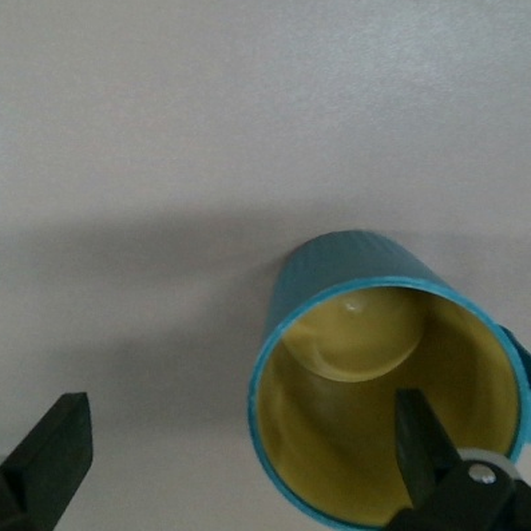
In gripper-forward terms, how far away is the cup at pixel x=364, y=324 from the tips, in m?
Looks like 0.071 metres.
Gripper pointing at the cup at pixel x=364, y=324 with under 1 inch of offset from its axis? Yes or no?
no
